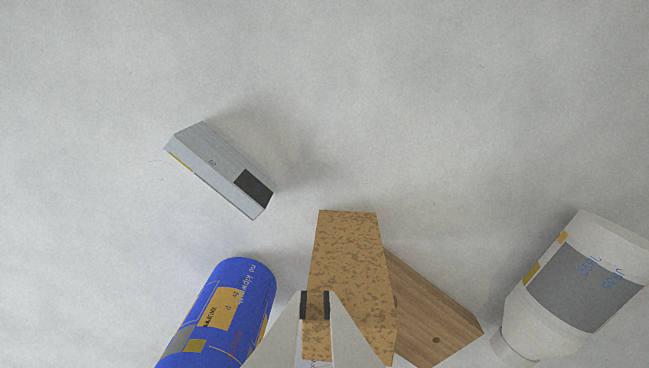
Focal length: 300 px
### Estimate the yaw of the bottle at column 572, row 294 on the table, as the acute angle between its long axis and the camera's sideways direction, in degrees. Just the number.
69

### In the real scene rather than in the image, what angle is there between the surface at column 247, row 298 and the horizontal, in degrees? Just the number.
90

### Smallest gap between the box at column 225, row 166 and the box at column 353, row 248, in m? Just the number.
0.03

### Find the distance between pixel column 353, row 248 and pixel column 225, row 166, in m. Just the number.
0.09

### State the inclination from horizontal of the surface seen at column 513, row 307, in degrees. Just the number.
89

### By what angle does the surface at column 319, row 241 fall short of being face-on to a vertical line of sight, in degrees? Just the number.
90

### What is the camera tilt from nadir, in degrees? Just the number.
24

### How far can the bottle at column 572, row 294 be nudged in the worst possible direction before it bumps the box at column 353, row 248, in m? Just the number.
0.10

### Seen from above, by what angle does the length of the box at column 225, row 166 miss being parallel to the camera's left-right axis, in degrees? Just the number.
44

